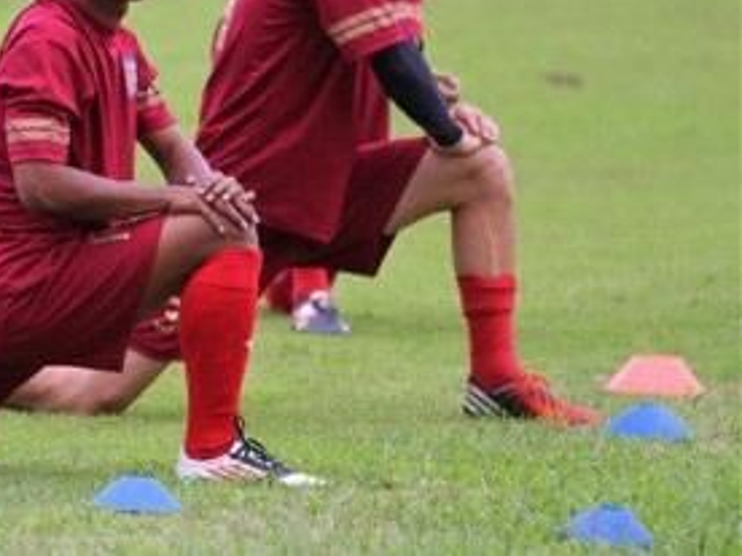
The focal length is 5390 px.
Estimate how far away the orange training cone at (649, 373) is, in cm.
2040.6
